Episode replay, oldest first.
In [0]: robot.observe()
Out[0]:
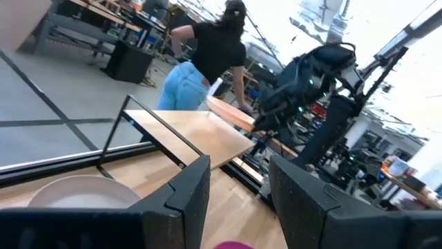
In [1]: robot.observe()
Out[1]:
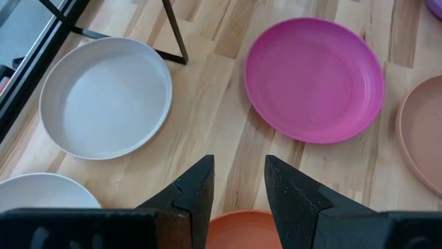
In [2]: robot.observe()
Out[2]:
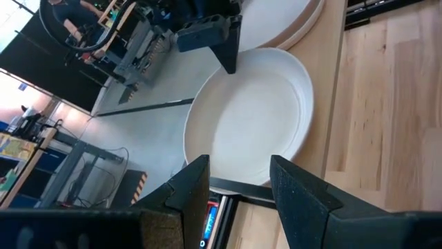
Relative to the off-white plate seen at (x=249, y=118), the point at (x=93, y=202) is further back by 2.5 m.
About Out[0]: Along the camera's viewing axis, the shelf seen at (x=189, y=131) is 0.5 m out.
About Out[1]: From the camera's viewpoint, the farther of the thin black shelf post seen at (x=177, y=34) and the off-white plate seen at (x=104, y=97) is the off-white plate.
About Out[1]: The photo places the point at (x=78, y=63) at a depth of 0.3 m.
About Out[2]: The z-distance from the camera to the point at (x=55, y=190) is 2.5 m.
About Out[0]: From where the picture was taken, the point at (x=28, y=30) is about 2.7 m away.
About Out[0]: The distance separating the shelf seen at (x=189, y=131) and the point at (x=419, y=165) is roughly 3.9 m.
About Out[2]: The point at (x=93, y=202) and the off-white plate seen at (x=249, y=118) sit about 3.1 m from each other.
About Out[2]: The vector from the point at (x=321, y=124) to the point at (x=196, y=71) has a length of 2.7 m.
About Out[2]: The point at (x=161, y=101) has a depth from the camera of 3.1 m.
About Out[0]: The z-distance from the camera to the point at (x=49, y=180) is 0.4 m.
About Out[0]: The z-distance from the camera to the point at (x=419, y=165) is 3.1 m.
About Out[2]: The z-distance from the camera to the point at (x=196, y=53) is 3.1 m.
